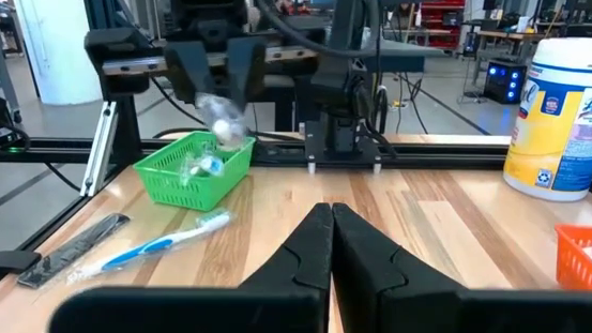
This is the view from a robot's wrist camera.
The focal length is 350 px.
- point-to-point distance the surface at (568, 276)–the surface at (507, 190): 217mm
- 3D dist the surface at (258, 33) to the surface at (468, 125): 3508mm
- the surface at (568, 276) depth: 322mm
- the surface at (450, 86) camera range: 4610mm
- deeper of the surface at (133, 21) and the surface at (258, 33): The surface at (133, 21)
